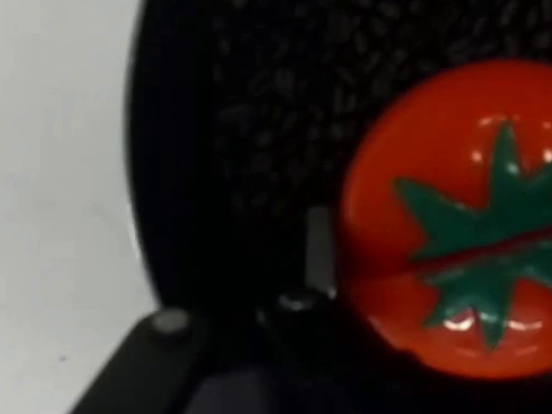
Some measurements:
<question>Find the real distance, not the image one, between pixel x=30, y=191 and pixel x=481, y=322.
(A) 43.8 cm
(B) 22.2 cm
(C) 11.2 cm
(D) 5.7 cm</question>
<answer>(B)</answer>
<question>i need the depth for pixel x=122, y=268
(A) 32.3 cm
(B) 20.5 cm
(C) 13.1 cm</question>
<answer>(A)</answer>
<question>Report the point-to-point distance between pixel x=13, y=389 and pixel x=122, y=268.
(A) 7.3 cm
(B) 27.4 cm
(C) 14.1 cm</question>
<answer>(A)</answer>
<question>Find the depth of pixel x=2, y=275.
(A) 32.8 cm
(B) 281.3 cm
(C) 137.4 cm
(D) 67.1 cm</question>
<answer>(A)</answer>
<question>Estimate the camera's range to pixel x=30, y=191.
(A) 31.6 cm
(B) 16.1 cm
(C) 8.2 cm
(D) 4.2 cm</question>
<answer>(A)</answer>
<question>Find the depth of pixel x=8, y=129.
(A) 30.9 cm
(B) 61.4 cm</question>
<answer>(A)</answer>
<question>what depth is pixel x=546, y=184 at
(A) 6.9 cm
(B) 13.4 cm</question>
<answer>(B)</answer>
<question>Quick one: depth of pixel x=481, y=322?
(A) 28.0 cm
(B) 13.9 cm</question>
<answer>(B)</answer>
